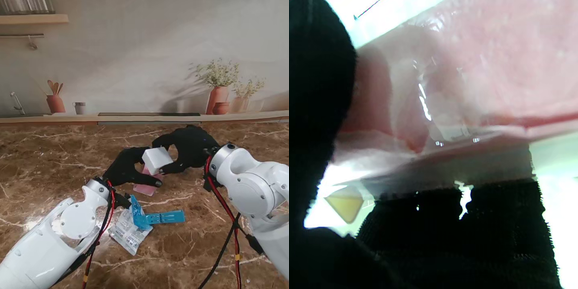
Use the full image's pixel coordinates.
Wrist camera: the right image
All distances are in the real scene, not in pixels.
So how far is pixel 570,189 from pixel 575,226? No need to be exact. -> Approx. 79 mm.
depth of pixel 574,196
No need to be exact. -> Approx. 511 mm.
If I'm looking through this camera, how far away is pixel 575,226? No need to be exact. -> Approx. 483 mm.
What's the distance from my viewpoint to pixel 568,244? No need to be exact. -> Approx. 472 mm.
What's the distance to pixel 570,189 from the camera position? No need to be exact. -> Approx. 519 mm.
